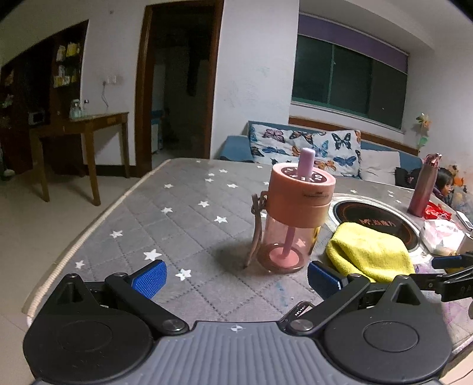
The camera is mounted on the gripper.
| the pink bottle at (301, 190) grip opening | 0.077 m. |
